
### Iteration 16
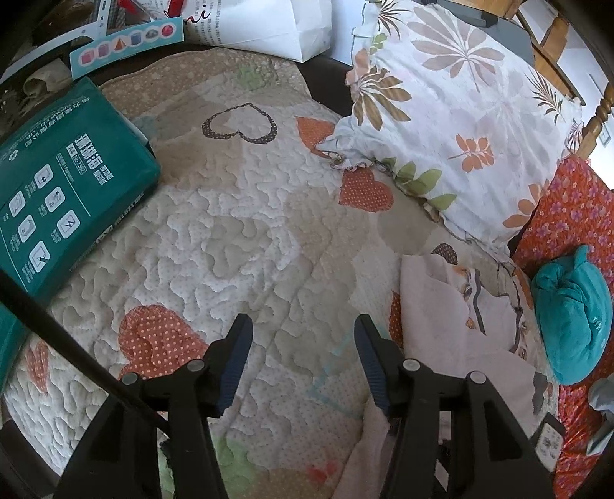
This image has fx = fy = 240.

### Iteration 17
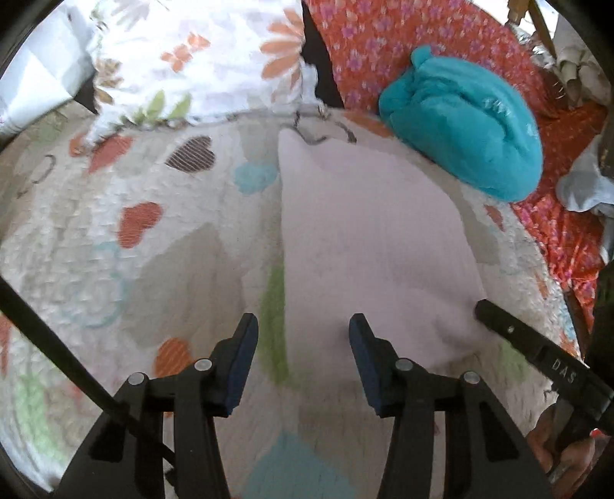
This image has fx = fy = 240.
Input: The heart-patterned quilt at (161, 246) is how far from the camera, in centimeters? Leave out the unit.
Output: 19.7
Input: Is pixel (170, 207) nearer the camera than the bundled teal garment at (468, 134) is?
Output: Yes.
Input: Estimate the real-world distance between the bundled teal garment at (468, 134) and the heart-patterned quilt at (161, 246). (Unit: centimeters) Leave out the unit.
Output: 44.4
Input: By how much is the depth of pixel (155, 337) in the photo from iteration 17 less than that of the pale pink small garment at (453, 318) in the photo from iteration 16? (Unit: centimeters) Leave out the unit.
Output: 8.0
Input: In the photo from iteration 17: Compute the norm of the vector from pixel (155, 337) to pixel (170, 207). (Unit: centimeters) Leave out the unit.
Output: 13.8
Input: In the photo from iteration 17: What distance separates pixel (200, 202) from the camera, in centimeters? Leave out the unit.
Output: 22.8
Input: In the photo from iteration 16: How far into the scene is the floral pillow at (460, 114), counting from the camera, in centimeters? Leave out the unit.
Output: 25.1
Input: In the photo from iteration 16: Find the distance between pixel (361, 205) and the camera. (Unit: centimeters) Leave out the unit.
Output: 29.0
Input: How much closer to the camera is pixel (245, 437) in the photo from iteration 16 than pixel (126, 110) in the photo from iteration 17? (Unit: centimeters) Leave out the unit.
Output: 11.5
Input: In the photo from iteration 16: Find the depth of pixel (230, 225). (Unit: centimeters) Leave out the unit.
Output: 21.5
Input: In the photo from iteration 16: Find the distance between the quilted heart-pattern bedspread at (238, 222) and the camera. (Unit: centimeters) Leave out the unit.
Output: 22.0
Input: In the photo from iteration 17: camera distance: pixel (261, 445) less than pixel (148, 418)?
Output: No.
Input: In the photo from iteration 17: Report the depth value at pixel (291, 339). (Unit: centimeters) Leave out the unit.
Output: 15.9
